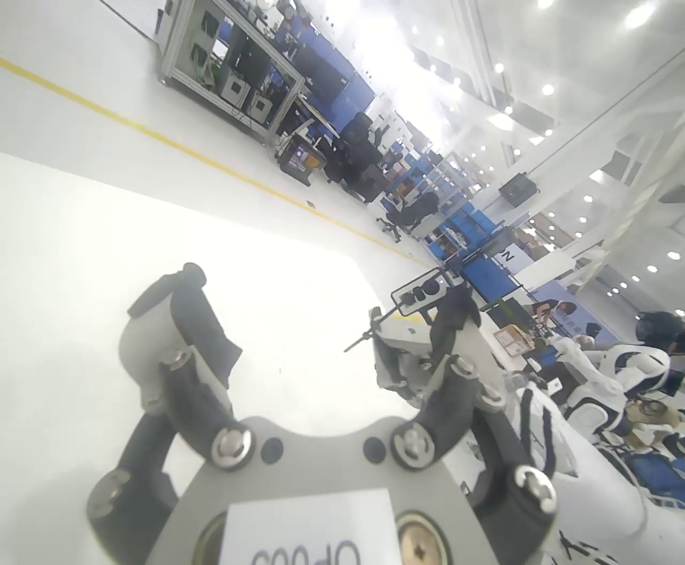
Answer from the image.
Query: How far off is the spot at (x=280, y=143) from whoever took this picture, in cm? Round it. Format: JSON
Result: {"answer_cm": 321}
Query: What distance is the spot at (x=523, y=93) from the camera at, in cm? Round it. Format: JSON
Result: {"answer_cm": 596}
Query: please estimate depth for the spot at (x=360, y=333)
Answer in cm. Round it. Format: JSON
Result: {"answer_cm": 66}
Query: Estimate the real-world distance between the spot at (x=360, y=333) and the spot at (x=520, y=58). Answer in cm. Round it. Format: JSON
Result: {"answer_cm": 812}
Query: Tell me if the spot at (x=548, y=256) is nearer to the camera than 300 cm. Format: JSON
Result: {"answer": false}
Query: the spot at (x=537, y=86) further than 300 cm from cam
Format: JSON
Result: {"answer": true}
